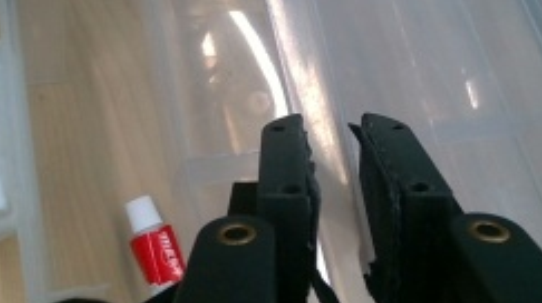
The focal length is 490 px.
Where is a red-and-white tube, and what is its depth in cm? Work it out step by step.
Pixel: (155, 248)
Endpoints: (132, 252), (172, 232)
Size in the image = sqrt((172 - 132)^2 + (252 - 232)^2) = 45 px
Physical size ≈ 2.1 cm
Distance = focal length * physical size / size in the image = 490 * 2.1 / 45 = 22.9 cm
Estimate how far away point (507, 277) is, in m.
0.061
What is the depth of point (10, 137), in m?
0.154
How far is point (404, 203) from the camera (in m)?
0.076
